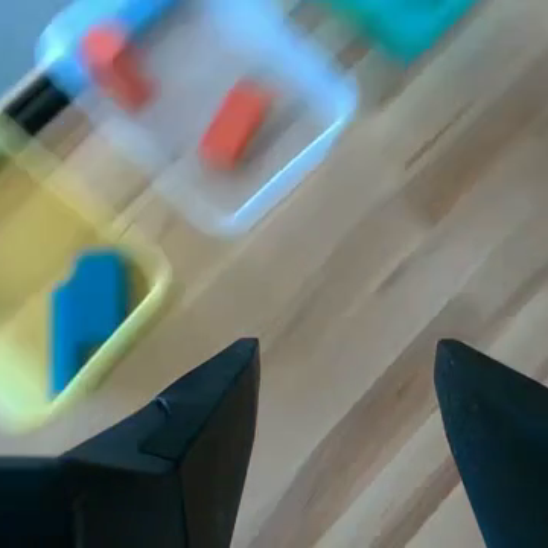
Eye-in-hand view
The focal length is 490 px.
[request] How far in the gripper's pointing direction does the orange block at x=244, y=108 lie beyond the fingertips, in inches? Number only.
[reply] 11
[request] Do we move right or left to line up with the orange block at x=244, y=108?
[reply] left
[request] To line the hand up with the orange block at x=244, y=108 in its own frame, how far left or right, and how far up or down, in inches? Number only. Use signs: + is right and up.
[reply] [-2, 2]
